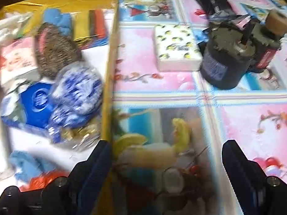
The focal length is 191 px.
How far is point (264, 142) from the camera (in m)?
0.191
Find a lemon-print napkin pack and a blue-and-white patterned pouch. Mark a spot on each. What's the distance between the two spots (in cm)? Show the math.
Lemon-print napkin pack: at (176, 46), depth ≈ 22.9 cm
Blue-and-white patterned pouch: at (77, 87), depth ≈ 15.7 cm
Offset across the image ≈ 10.5 cm
Depth offset = 22.9 − 15.7 = 7.2 cm
Total distance = √(offset across the image² + depth offset²) = √(10.5² + 7.2²) = 12.7 cm
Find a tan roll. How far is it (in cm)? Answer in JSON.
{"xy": [276, 21], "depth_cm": 19.7}
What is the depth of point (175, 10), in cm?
33.2
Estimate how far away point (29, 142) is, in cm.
15.1
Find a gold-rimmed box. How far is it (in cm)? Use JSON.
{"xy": [111, 51], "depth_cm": 20.2}
